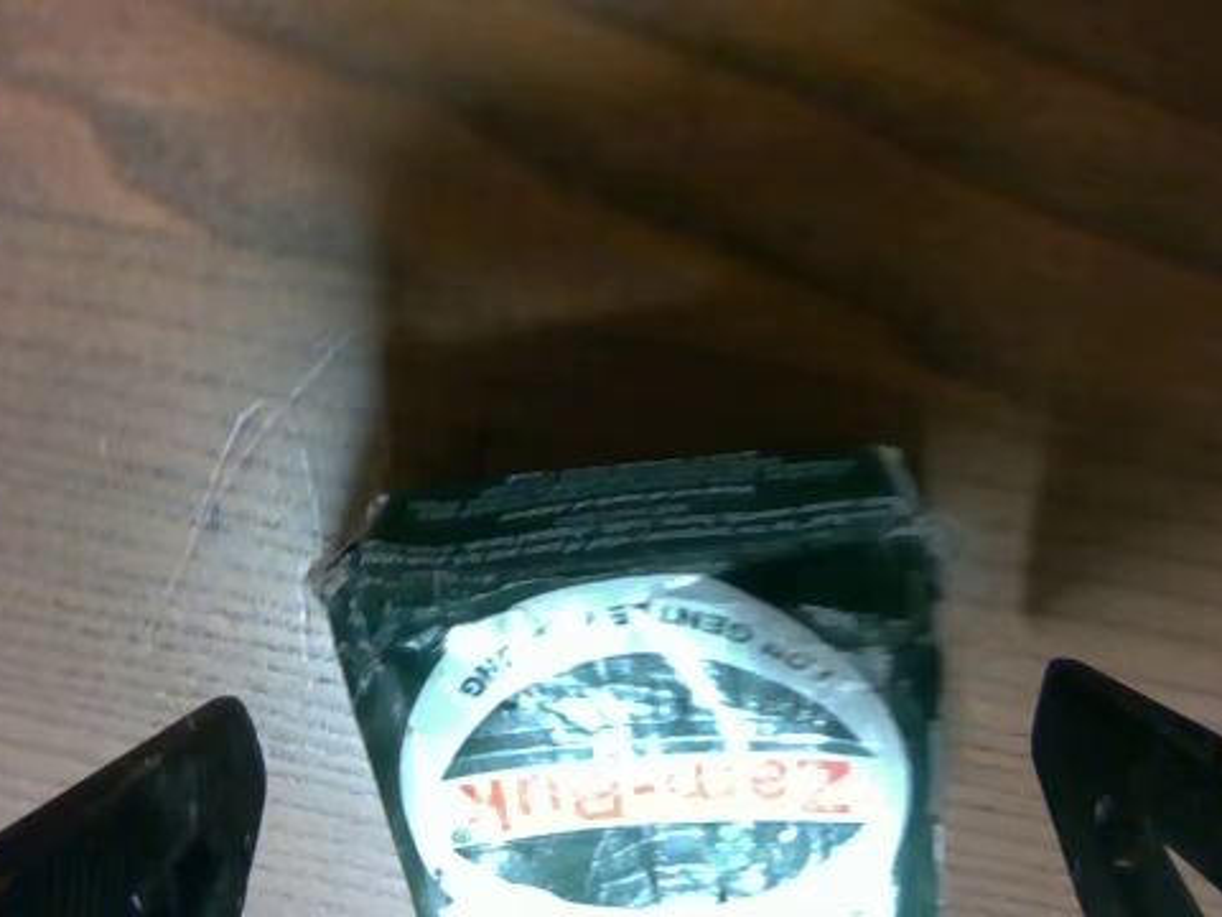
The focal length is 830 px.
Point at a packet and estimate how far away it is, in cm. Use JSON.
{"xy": [637, 632], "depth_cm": 8.4}
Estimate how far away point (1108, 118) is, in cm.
8.9
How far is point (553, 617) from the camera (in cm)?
8.4
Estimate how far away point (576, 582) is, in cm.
8.3
